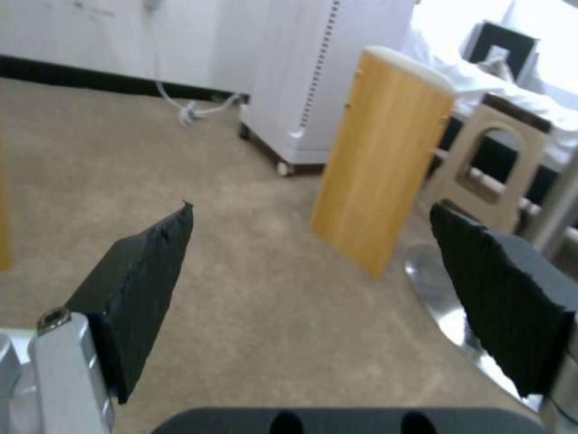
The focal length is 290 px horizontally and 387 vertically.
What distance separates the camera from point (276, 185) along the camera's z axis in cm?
102.6

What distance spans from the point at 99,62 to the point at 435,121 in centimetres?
110.9

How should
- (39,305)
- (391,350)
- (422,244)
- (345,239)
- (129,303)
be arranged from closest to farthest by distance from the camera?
(129,303)
(39,305)
(391,350)
(345,239)
(422,244)

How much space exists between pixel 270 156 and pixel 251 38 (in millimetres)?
548

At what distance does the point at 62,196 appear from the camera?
0.60 metres

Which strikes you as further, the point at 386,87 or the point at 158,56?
the point at 158,56

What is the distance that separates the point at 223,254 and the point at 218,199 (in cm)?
19.3

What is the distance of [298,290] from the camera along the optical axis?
2.195 ft

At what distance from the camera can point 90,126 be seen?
33.09 inches

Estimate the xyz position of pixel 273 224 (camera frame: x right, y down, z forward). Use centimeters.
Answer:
(-4.6, 1.7, 83.3)

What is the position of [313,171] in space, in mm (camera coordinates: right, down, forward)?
(106, -147, 1278)

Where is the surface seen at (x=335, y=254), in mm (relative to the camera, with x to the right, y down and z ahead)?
(132, 83, 843)

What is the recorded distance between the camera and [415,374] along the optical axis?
2.078ft

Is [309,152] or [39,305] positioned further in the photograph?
[309,152]

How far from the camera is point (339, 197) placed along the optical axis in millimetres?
829

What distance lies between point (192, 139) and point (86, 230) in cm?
54.0

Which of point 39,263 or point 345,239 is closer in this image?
point 39,263

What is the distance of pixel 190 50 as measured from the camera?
4.114ft

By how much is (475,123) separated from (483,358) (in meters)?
0.93

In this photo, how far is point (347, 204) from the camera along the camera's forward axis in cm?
82.0

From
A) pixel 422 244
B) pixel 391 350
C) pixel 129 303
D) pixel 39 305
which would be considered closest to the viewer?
pixel 129 303

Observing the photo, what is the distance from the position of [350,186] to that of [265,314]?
377 mm

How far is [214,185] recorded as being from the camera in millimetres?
860
